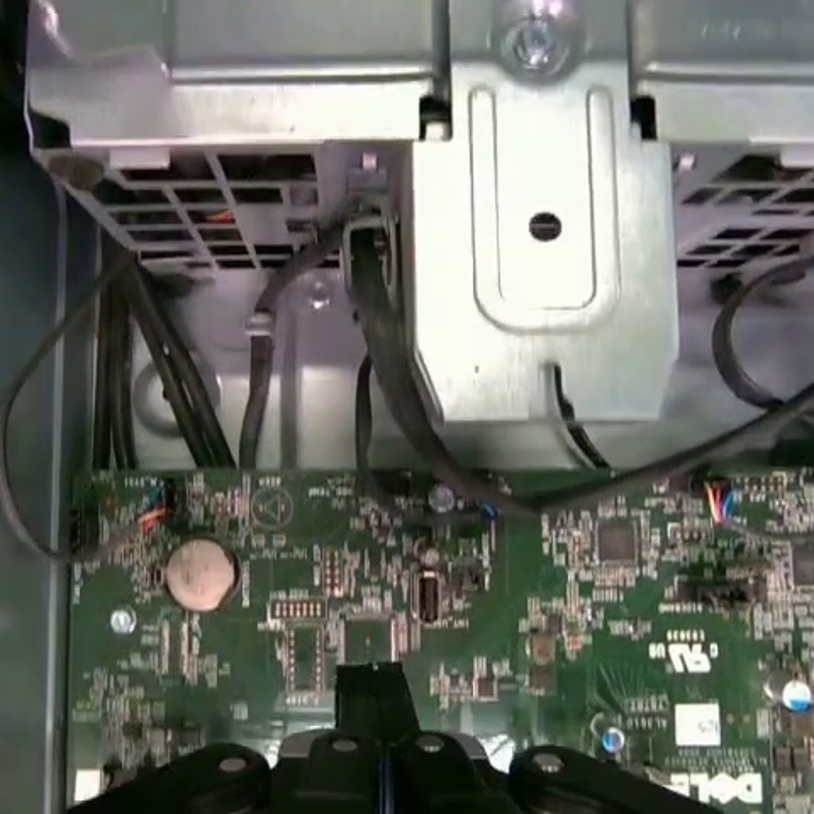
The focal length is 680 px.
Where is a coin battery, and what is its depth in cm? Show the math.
Pixel: (199, 575)
Edge pixels: (176, 602), (223, 546)
Apparent span = √((223 − 176)² + (602 − 546)²) = 73 px
Actual span ≈ 2.1 cm
Distance = focal length × actual span ÷ apparent span = 680 × 2.1 ÷ 73 = 19.6 cm
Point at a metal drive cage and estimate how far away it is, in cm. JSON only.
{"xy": [541, 204], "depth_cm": 12.3}
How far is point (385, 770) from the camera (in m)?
0.110
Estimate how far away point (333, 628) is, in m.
0.198
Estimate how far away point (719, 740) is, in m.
0.194
